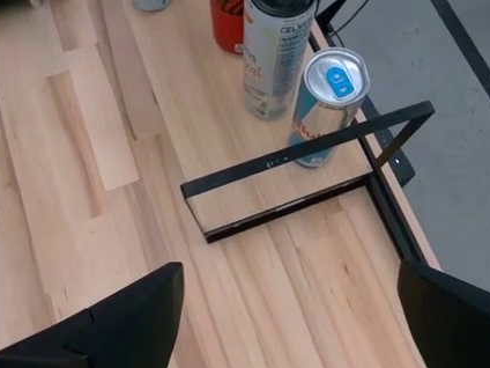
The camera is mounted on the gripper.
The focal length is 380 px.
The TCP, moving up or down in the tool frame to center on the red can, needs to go 10.1 cm up.
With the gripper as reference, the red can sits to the left.
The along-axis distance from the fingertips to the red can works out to 34.1 cm.
